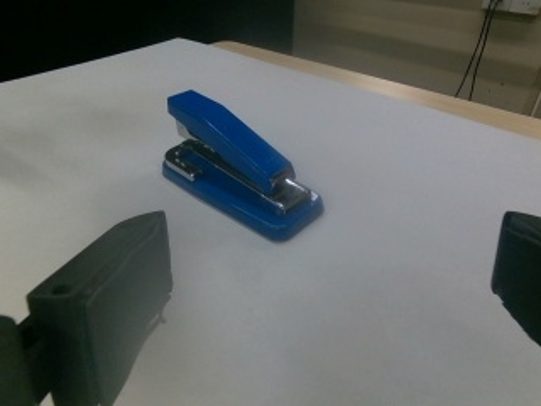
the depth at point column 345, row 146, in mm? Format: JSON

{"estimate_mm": 323}

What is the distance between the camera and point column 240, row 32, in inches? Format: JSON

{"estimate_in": 44.4}

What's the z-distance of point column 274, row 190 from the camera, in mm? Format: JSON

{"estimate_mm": 238}

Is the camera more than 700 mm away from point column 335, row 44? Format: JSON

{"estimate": true}

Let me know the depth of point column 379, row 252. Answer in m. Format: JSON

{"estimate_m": 0.220}

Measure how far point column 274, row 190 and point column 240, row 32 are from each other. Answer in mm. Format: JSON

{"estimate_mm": 1029}

